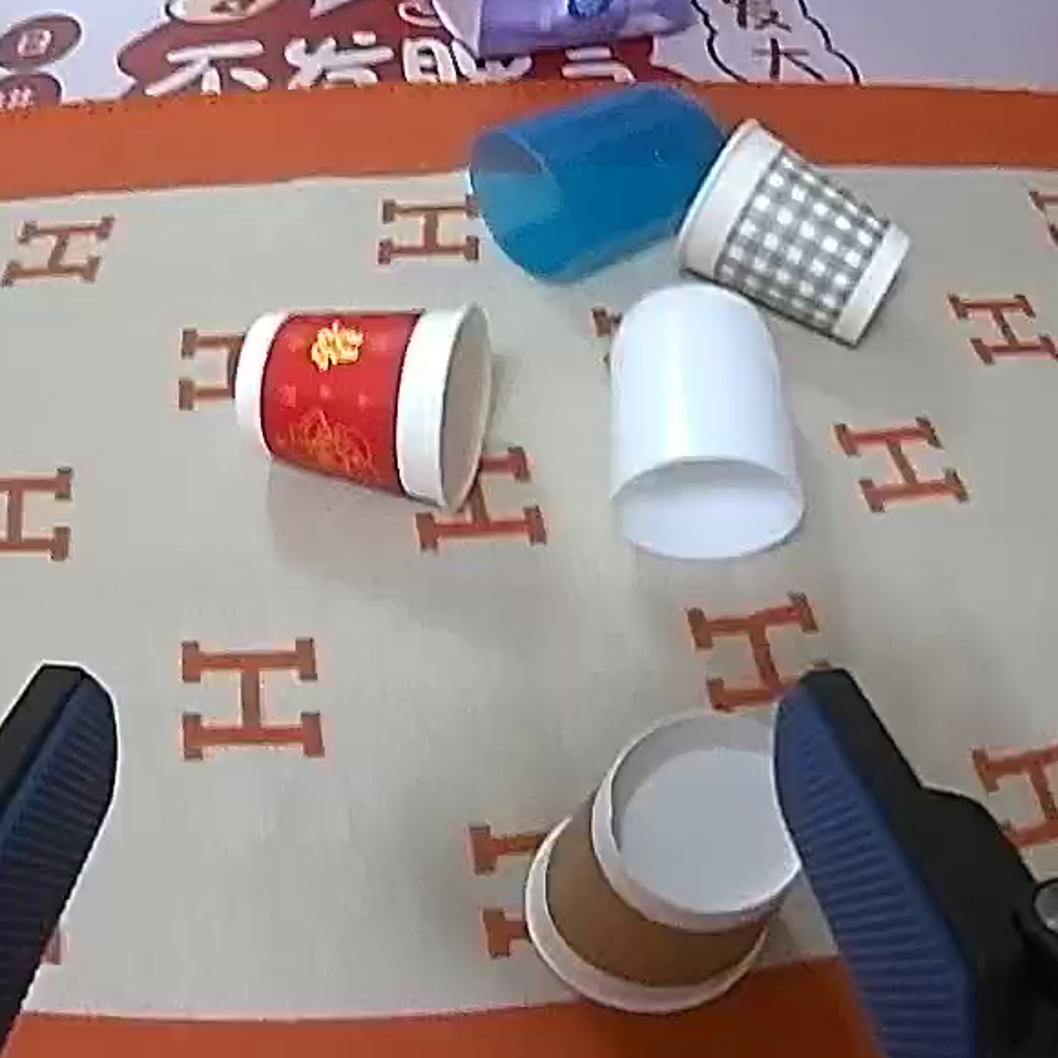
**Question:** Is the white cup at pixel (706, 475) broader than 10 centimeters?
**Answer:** no

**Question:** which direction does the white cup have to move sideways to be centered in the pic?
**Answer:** left

